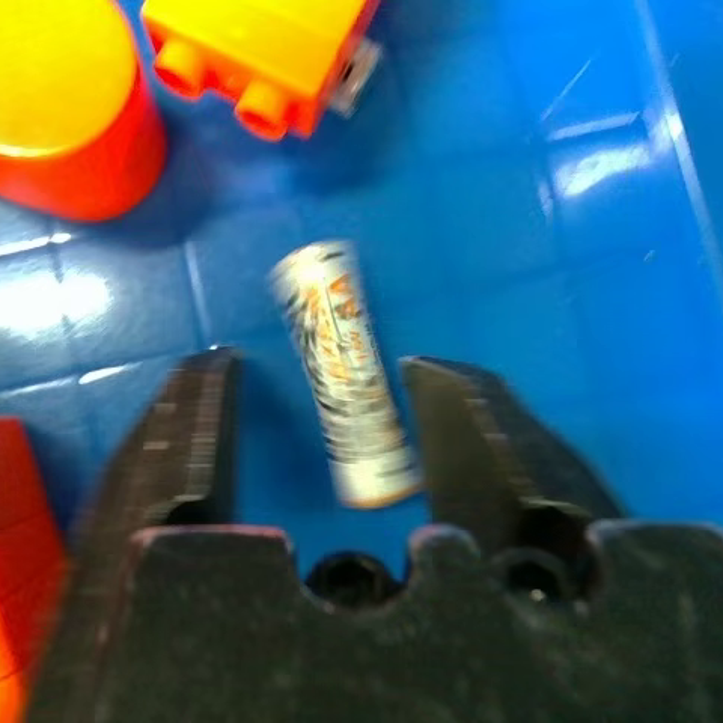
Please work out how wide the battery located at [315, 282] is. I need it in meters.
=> 0.014 meters
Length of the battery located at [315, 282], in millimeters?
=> 48 millimeters
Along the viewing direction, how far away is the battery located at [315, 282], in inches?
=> 4.3 inches
